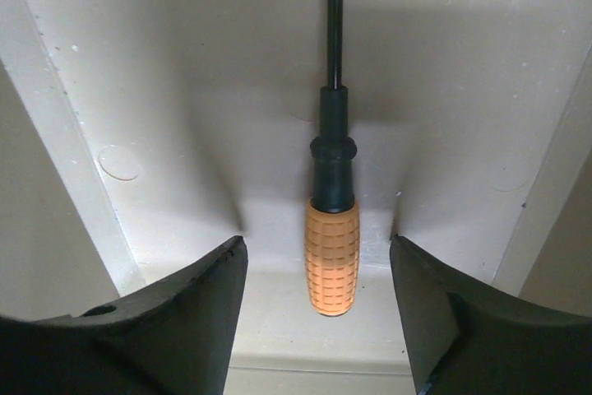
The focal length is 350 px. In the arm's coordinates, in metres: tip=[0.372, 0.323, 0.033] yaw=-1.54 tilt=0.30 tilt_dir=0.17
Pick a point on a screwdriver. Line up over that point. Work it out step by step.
Screwdriver: pixel (332, 247)
Where the gripper would land: (321, 241)
Error right in the picture ≈ 0.005 m
Error up in the picture ≈ 0.009 m
Picture right, in the arm's axes = (cos(yaw), sin(yaw)) = (cos(-1.54), sin(-1.54)) = (0.031, -1.000)
Picture up, in the arm's axes = (-sin(yaw), cos(yaw)) = (1.000, 0.031)
Move = error right × picture right + error up × picture up = 0.005 × (0.031, -1.000) + 0.009 × (1.000, 0.031) = (0.009, -0.005) m
Target = tip + move = (0.372, 0.323) + (0.009, -0.005) = (0.381, 0.318) m
Length of the move = √(0.009² + (-0.005)²) = 0.010 m
Lined up to begin with (within 0.02 m)? 0.010 < 0.02, so yes
